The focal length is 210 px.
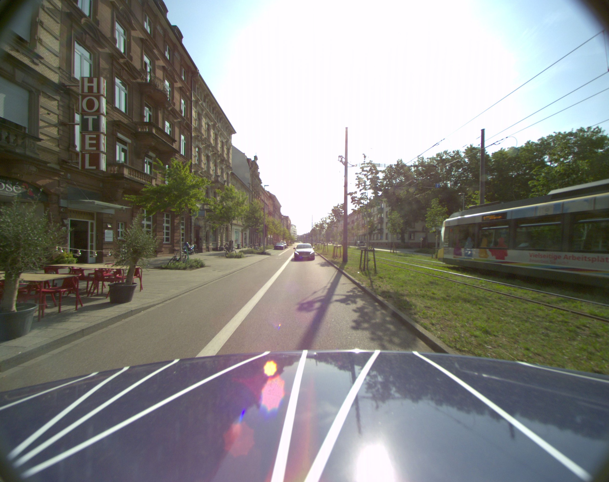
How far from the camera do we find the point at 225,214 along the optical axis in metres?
20.0

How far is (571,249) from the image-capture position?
7231 mm

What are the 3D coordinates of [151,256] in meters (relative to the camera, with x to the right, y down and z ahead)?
(-3.94, 0.34, 5.46)

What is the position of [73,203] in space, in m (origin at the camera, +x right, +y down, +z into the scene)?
(-11.35, -1.92, 10.47)

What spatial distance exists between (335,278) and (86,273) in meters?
8.38

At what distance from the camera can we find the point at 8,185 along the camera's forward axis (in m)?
8.44

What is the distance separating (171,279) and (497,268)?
14.1 metres

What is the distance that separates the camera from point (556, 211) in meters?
7.26

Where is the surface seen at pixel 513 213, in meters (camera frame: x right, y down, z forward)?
(8.53, -1.22, 8.79)

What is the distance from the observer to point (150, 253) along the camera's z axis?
17.7 ft

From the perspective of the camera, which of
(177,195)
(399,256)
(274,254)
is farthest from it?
(274,254)

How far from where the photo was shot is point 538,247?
7780 millimetres

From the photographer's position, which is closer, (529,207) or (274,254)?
(529,207)

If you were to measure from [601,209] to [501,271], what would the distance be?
373 cm

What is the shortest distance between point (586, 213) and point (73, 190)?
2076 cm

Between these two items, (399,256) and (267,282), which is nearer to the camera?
(267,282)

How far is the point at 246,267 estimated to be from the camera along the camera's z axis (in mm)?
13896

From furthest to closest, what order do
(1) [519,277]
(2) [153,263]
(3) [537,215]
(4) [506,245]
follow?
(4) [506,245], (1) [519,277], (3) [537,215], (2) [153,263]

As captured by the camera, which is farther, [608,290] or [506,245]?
[506,245]

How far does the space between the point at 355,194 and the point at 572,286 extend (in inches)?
320

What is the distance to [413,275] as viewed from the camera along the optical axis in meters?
11.0

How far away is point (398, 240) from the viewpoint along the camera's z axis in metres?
59.1

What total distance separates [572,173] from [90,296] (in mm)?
20232
